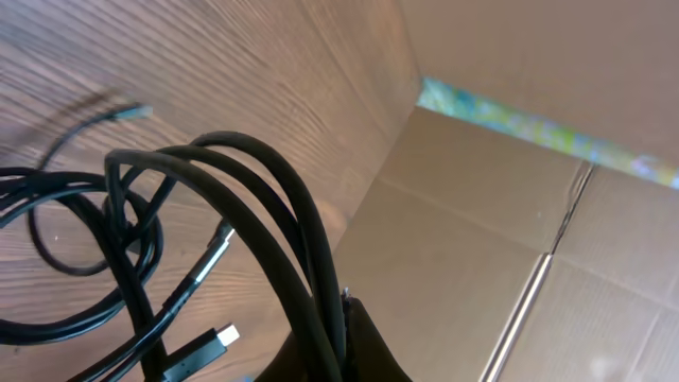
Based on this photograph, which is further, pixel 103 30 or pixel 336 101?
pixel 336 101

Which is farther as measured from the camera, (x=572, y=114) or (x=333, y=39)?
(x=572, y=114)

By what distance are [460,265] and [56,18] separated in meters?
0.76

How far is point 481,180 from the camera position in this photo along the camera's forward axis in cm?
79.5

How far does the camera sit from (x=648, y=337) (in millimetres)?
624

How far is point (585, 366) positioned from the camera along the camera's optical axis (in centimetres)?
64.7

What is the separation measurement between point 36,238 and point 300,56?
1.162ft

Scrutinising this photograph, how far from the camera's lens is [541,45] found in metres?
0.54

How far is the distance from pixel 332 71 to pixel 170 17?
0.904 ft

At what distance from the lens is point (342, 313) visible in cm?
7.7

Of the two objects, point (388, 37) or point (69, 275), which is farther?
point (388, 37)

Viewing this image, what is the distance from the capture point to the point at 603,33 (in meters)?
0.46

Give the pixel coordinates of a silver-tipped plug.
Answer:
(218, 340)

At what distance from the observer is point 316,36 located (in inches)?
18.86

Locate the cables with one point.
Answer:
[203,227]

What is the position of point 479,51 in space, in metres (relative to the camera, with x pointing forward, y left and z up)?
(0.630, -0.254, 0.258)

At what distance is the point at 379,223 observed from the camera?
0.86 m

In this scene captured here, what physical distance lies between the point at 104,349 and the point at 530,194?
80.0 cm

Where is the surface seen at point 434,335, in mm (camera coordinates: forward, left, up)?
(752, -206, -316)
